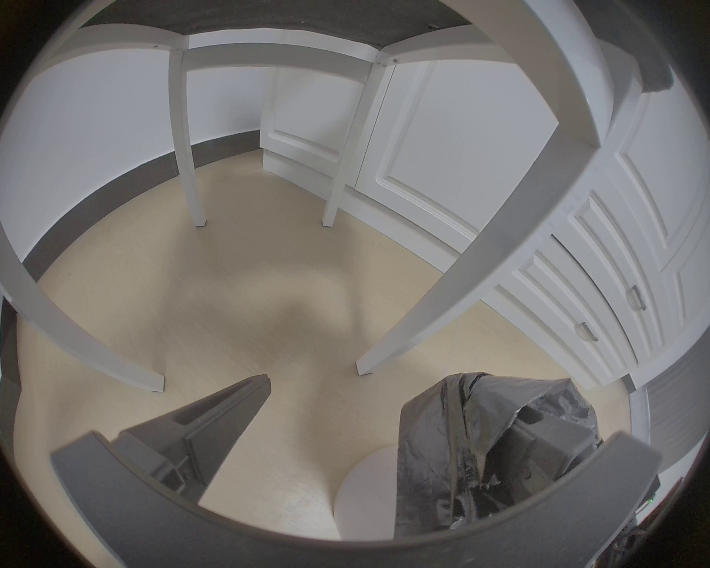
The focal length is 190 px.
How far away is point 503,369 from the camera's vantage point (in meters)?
0.373

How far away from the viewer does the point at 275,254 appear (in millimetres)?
394

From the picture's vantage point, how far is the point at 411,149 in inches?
13.87

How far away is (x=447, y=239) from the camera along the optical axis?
441 millimetres

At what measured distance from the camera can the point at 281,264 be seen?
1.252ft

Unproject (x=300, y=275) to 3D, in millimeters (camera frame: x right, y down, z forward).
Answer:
(-110, -19, 379)

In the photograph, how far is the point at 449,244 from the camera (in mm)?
446

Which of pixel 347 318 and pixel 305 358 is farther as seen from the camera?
pixel 347 318

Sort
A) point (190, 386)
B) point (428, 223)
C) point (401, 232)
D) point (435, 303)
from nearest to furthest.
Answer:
point (435, 303) < point (190, 386) < point (428, 223) < point (401, 232)

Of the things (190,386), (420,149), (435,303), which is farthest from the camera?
(420,149)

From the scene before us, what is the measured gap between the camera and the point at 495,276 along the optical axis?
0.098m

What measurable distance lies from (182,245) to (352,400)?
47.3 cm

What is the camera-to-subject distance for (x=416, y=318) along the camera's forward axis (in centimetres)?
15.8

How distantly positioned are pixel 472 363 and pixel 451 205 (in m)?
0.356

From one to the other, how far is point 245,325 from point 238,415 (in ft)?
0.856

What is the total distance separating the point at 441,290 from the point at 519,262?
56 millimetres

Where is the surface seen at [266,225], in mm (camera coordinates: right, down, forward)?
(-220, -148, 438)

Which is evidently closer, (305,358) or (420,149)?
(305,358)

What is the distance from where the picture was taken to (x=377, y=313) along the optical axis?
0.377 meters

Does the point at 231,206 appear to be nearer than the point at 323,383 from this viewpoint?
No

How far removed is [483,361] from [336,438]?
0.356 metres

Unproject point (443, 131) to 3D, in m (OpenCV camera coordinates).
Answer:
(0.177, -0.305, 0.296)

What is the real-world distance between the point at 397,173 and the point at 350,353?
0.401 metres
